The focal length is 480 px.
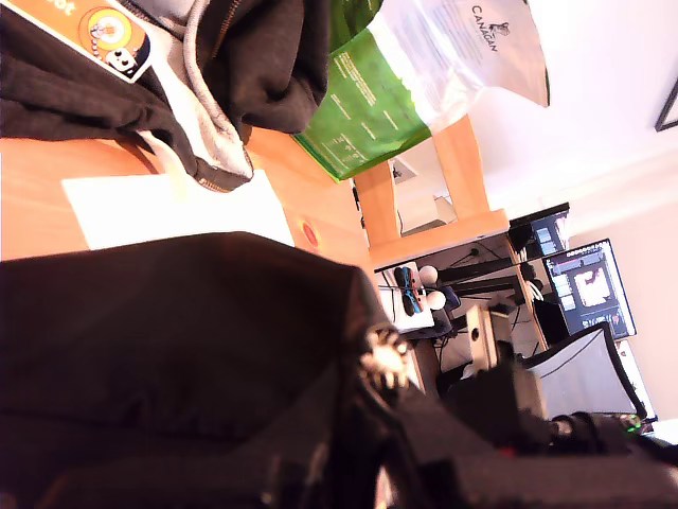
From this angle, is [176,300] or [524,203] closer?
[176,300]

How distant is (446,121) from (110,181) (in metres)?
0.38

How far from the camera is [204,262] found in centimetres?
19.1

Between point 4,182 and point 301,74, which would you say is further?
point 301,74

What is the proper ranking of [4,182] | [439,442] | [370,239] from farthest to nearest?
1. [370,239]
2. [4,182]
3. [439,442]

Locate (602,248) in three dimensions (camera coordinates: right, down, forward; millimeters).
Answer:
(1524, -69, 2869)

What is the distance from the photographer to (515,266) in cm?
291.0

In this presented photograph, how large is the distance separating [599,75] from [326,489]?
5.708ft

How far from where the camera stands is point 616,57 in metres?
1.45

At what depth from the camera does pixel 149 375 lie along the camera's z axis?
19.0 centimetres

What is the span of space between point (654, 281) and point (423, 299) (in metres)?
1.65

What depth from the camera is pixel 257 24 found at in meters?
0.35

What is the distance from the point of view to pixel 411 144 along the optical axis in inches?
21.61

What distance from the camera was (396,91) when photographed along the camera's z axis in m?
0.47

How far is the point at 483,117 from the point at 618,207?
5.817 ft

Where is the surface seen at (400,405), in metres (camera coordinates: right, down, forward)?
(0.011, 0.029, 0.097)

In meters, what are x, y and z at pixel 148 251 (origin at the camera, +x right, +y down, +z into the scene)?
(-0.080, -0.003, 0.194)

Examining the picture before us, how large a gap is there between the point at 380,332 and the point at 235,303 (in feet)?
0.31

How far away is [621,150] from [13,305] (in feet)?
7.99

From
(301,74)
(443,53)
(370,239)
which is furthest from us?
(370,239)

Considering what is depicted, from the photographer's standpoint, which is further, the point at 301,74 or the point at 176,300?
the point at 301,74

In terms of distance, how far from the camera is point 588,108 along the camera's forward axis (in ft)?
5.49

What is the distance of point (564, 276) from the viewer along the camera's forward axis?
2.93 m
